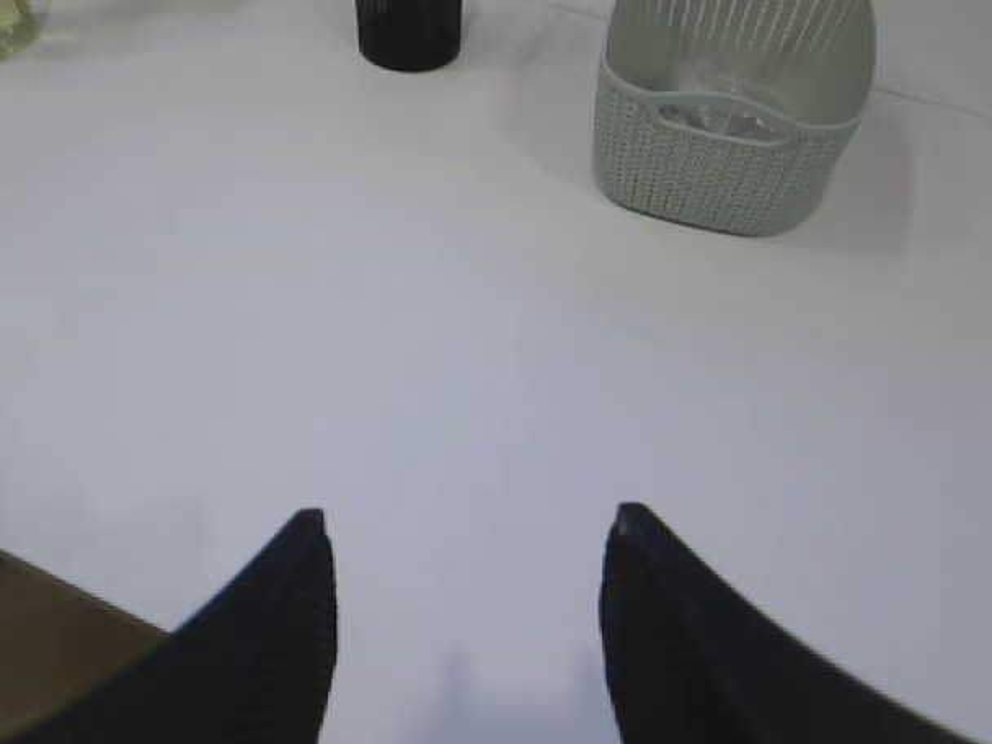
> How far ahead of your fingertips is the basket located at x=739, y=105, counting only the way the gripper faces (centimeters)? Number only.
33.8
> vertical offset, wrist-cam image, gripper line to the basket located at x=739, y=105
[centimeters]
2.0 up
> Measure the sideways offset of the basket located at x=739, y=105 from the jaws. [centimeters]
15.1 to the right
